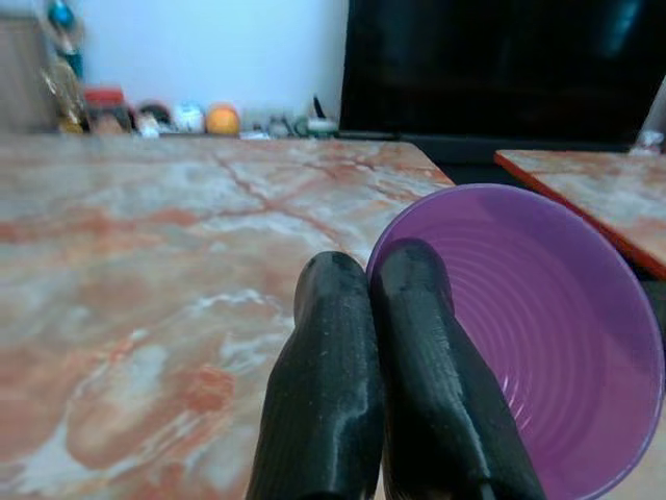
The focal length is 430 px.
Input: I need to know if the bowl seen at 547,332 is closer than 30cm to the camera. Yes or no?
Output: yes
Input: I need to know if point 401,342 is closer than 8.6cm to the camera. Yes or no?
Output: yes
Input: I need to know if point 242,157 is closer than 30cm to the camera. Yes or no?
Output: no
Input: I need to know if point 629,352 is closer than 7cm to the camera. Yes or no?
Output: no
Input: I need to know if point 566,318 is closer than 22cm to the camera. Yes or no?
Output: yes
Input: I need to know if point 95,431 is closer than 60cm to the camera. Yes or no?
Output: yes
